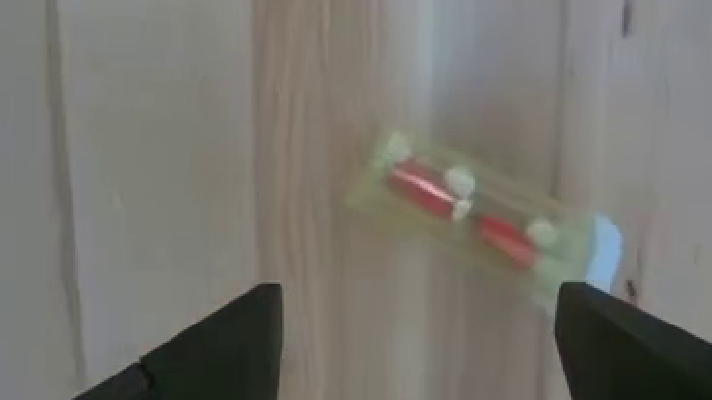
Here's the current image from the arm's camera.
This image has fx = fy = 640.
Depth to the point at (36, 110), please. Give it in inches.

6

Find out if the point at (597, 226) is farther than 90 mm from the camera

yes

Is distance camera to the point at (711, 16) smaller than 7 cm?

no

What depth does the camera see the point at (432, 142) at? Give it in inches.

6

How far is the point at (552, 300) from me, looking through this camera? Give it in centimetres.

17

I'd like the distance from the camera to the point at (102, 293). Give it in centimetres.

16

